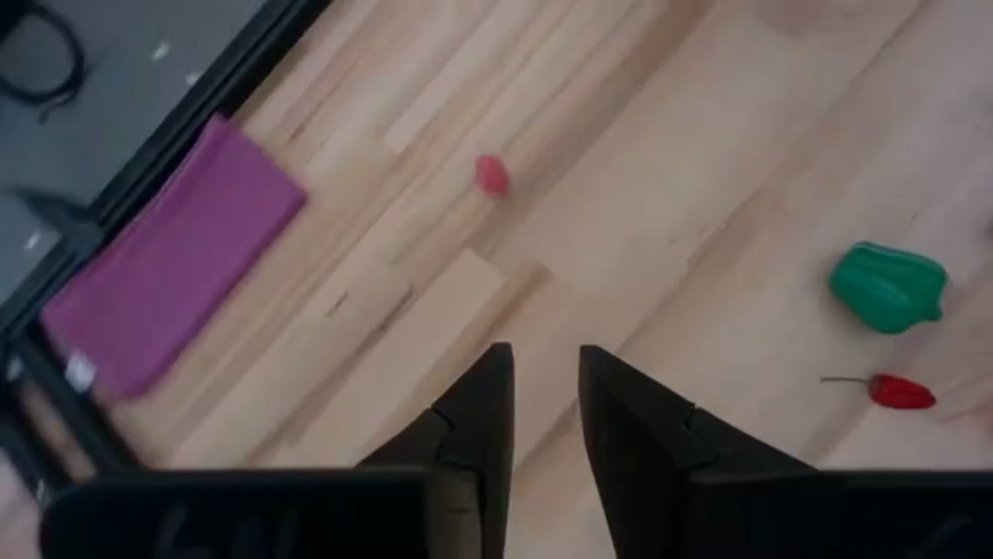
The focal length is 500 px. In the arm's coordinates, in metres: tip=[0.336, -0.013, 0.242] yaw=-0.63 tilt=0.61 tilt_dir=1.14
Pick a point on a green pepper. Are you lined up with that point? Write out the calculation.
Green pepper: at (888, 281)
Spot straight below the gripper: (566, 398)
Gap right in the image ~ 0.188 m
Gap up in the image ~ 0.063 m
Image right, in the arm's axes = (cos(yaw), sin(yaw)) = (cos(-0.63), sin(-0.63)) = (0.808, -0.589)
Image up, in the arm's axes = (-sin(yaw), cos(yaw)) = (0.589, 0.808)
Move = gap right * image right + gap up * image up = 0.188 * (0.808, -0.589) + 0.063 * (0.589, 0.808) = (0.189, -0.060) m
Target = tip + move = (0.336, -0.013) + (0.189, -0.060) = (0.525, -0.073) m
Distance to move = sqrt(0.189**2 + (-0.060)**2) = 0.198 m
Lined up (within 0.02 m)? 0.198 >= 0.02, so no
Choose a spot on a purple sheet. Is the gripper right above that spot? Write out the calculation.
Purple sheet: at (126, 315)
Spot straight below the gripper: (566, 398)
Gap right in the image ~ -0.359 m
Gap up in the image ~ 0.066 m
Image right, in the arm's axes = (cos(yaw), sin(yaw)) = (cos(-0.63), sin(-0.63)) = (0.808, -0.589)
Image up, in the arm's axes = (-sin(yaw), cos(yaw)) = (0.589, 0.808)
Move = gap right * image right + gap up * image up = -0.359 * (0.808, -0.589) + 0.066 * (0.589, 0.808) = (-0.251, 0.265) m
Target = tip + move = (0.336, -0.013) + (-0.251, 0.265) = (0.085, 0.252) m
Distance to move = sqrt((-0.251)**2 + 0.265**2) = 0.365 m
Lined up (within 0.02 m)? 0.365 >= 0.02, so no
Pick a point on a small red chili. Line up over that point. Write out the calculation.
Small red chili: at (897, 393)
Spot straight below the gripper: (566, 398)
Gap right in the image ~ 0.200 m
Gap up in the image ~ 0.001 m
Image right, in the arm's axes = (cos(yaw), sin(yaw)) = (cos(-0.63), sin(-0.63)) = (0.808, -0.589)
Image up, in the arm's axes = (-sin(yaw), cos(yaw)) = (0.589, 0.808)
Move = gap right * image right + gap up * image up = 0.200 * (0.808, -0.589) + 0.001 * (0.589, 0.808) = (0.162, -0.117) m
Target = tip + move = (0.336, -0.013) + (0.162, -0.117) = (0.498, -0.130) m
Distance to move = sqrt(0.162**2 + (-0.117)**2) = 0.200 m
Lined up to begin with (within 0.02 m)? 0.200 >= 0.02, so no
